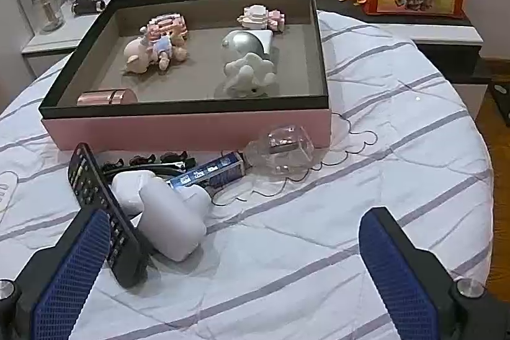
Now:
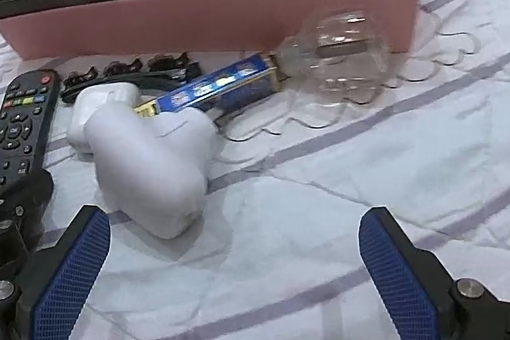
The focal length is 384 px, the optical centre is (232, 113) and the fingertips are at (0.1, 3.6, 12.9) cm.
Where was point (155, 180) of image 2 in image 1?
[178, 223]
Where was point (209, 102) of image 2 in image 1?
[203, 182]
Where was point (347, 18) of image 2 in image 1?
[287, 129]
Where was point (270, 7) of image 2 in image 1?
[239, 123]
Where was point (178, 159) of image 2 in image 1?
[191, 215]
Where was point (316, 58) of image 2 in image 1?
[268, 154]
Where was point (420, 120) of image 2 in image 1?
[333, 188]
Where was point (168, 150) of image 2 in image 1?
[184, 207]
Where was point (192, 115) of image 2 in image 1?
[198, 189]
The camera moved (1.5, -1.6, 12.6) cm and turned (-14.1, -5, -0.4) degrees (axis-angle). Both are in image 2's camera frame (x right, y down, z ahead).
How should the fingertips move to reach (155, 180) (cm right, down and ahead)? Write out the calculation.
In image 1: (178, 223)
Lens distortion: small
Without the rotation = (178, 223) rotated by (14.1, 5, 0.4) degrees = (213, 125)
Shift in x = 213 - 155 = 58 px
Pixels from centre = 213 - 232 = -19 px
Depth = (focal length * move right - pixels from centre * move ahead) / shift = (384 * 1.5 - (-19) * 12.6) / 58 = (576 - (-239.4)) / 58 = 815.4 / 58 = 14.1 cm
Right of the camera = (x - centre x) * depth / focal length = (155 - 232) * 14.1 / 384 = -2.8 cm
Down from the camera = (y - centre y) * depth / focal length = (180 - 113) * 14.1 / 384 = 2.5 cm
From the fingertips = (right, down, depth) - fingertips = (-2.8, 2.5, 14.1) - (0.1, 3.6, 12.9) = (-2.9, -1.1, 1.2) cm
Would closing now pinch that exact spot? maybe
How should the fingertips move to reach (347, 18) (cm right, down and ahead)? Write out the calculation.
In image 1: (287, 129)
Lens distortion: too large to triangulate
Depth: about 17.6 cm
Right of the camera: about 5.6 cm
Down from the camera: about -4.6 cm
From the fingertips = (right, down, depth) - fingertips = (5.6, -4.6, 17.6) - (0.1, 3.6, 12.9) = (5.5, -8.2, 4.7) cm
Would closing now pinch that exact spot? no
